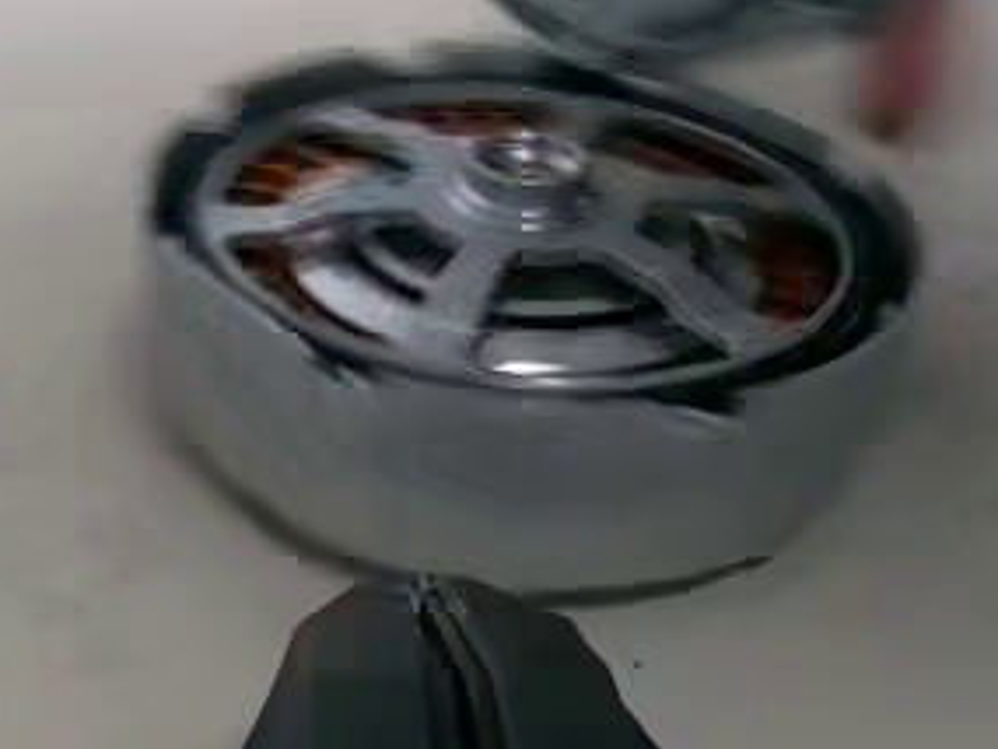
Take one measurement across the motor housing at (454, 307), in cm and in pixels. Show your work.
Real size ~ 8.8 cm
Edges: (151, 248), (883, 391)
Size in the image = sqrt((883 - 151)**2 + (391 - 248)**2) = 746 px
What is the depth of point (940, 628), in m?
0.153
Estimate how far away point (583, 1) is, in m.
0.167
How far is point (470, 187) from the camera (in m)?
0.170
